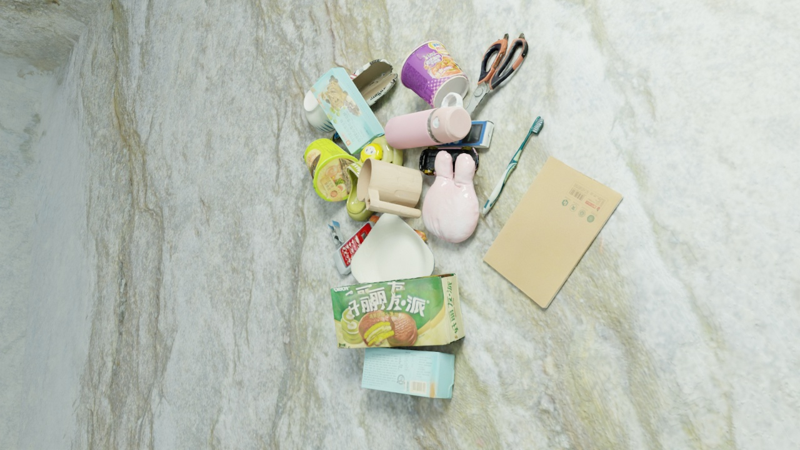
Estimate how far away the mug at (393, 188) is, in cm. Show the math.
Edge pixels: (357, 188), (422, 188)
Actual size ≈ 12.2 cm
Apparent size = 422 - 357 = 65 px
Focal length ≈ 570 px
Distance from the camera = focal length · actual size / apparent size = 570 · 12.2 / 65 = 107.0 cm
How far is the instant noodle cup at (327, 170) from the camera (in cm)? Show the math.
Edge pixels: (329, 139), (329, 201)
Actual size ≈ 13.6 cm
Apparent size = 201 - 139 = 62 px
Distance from the camera = focal length · actual size / apparent size = 570 · 13.6 / 62 = 125.0 cm
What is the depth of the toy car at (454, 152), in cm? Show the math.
Edge pixels: (419, 161), (479, 160)
Actual size ≈ 11.2 cm
Apparent size = √((479 - 419)² + (161 - 160)²) = 60 px
Distance from the camera = focal length · actual size / apparent size = 570 · 11.2 / 60 = 106.4 cm
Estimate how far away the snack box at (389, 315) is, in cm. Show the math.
Edge pixels: (334, 322), (460, 307)
Actual size ≈ 22.6 cm
Apparent size = √((460 - 334)² + (322 - 307)²) = 127 px
Distance from the camera = focal length · actual size / apparent size = 570 · 22.6 / 127 = 101.4 cm
